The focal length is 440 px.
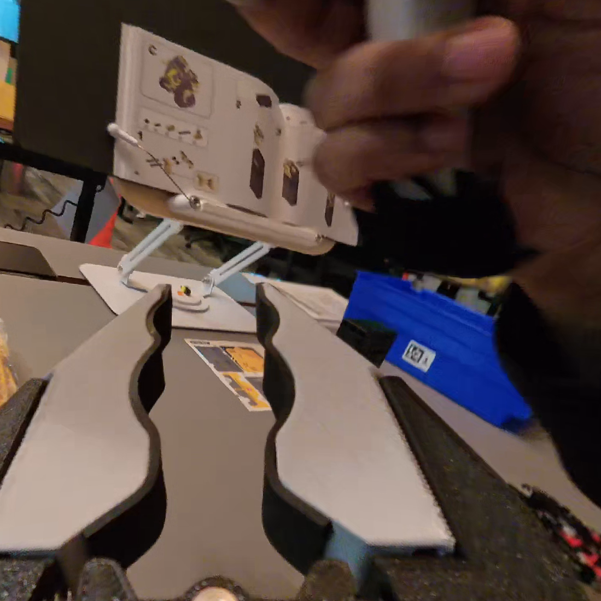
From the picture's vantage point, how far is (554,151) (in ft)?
0.46

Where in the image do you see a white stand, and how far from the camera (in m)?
(224, 213), 0.428 m

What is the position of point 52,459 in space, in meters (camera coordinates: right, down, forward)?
(-0.043, 0.027, 0.067)

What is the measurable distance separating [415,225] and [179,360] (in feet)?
1.03

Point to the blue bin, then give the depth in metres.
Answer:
(443, 354), 0.657 metres

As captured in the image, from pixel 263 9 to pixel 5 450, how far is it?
0.454 feet

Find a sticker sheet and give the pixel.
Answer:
(233, 368)

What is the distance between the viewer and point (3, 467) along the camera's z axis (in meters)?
0.06

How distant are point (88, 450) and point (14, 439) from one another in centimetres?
1.4

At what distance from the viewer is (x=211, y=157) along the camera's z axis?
42.5 cm

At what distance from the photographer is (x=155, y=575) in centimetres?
19.0

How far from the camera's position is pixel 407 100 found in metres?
0.12

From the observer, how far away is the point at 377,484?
0.07m

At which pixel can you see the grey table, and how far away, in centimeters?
(57, 320), 37.4 centimeters

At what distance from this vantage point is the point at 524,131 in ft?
0.46

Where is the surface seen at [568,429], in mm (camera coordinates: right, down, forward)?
(93, 48, 178)

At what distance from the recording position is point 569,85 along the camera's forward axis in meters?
0.13
